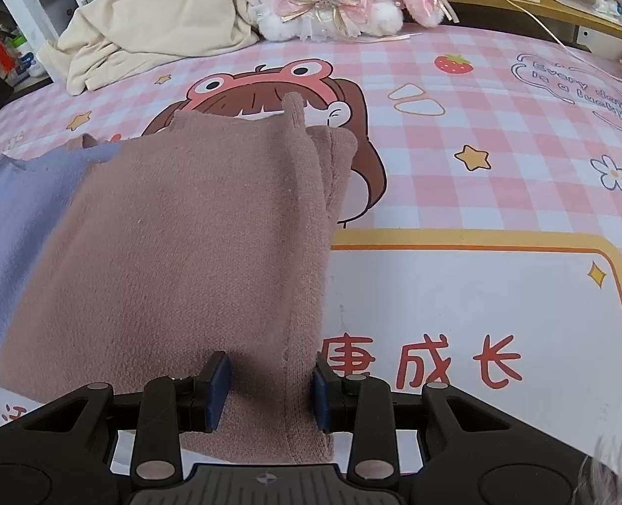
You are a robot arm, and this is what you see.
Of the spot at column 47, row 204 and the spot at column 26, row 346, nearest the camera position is the spot at column 26, row 346.
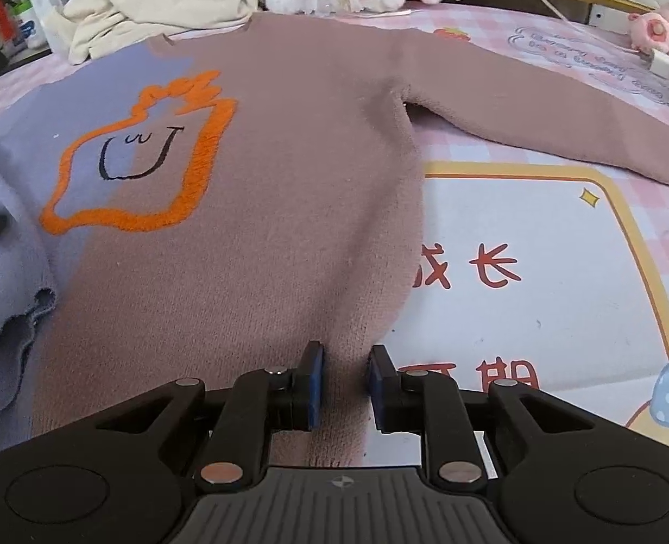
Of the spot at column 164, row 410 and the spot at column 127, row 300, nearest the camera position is the spot at column 164, row 410.
